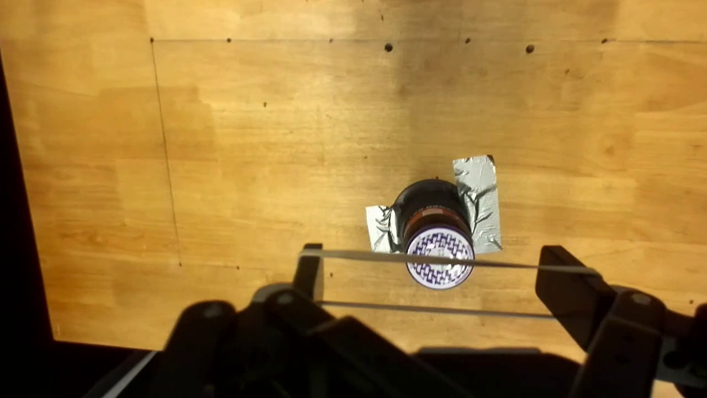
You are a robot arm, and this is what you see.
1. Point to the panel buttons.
I can't see the panel buttons here.
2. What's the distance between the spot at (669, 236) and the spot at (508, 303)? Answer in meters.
About 0.203 m
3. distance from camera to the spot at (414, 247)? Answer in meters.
About 0.389 m
